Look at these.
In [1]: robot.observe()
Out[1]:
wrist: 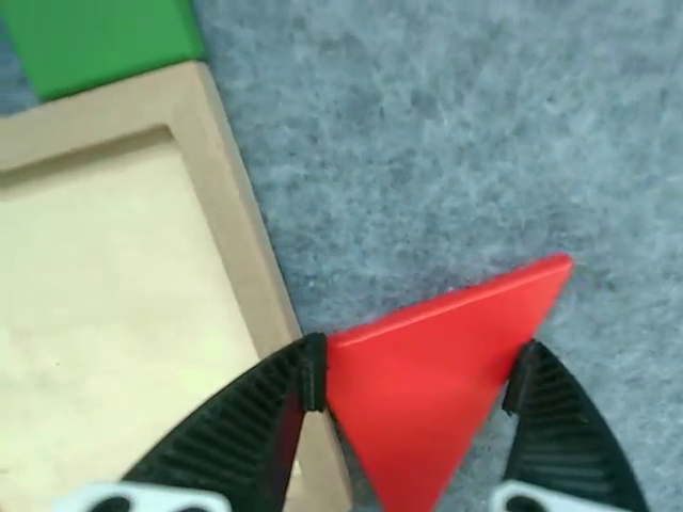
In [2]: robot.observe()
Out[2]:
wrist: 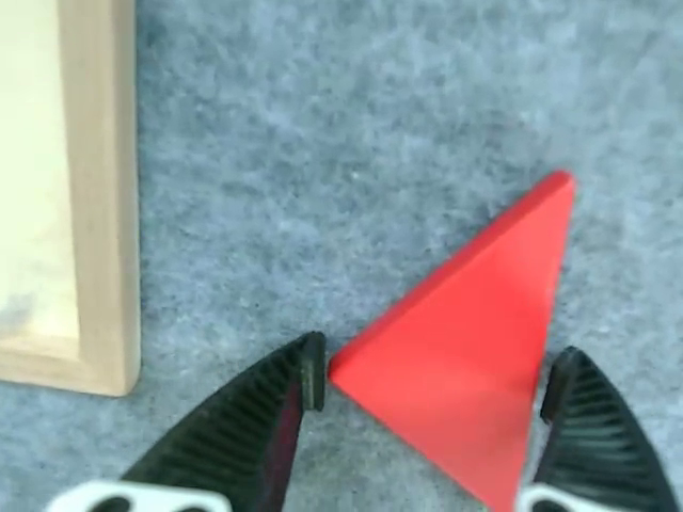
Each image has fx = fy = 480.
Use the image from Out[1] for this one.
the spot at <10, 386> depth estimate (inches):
5.2
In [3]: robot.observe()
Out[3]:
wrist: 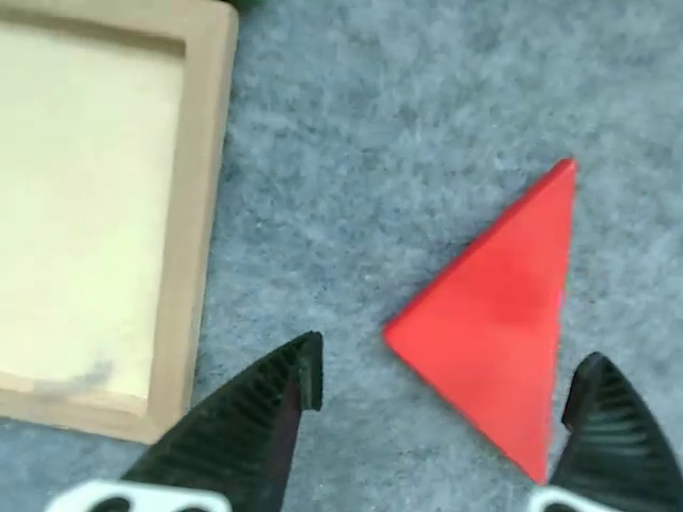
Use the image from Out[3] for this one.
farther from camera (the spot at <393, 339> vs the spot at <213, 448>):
spot at <393, 339>
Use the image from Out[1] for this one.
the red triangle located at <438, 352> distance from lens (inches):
4.6
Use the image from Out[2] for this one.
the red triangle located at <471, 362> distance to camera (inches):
4.4
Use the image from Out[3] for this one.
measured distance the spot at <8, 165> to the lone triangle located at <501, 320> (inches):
5.7
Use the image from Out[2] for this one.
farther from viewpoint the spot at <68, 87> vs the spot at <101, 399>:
spot at <101, 399>
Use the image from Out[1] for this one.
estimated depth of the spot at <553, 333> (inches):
4.8
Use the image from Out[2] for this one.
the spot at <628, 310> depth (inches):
4.5
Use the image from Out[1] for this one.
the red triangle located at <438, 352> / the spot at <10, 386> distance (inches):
4.6
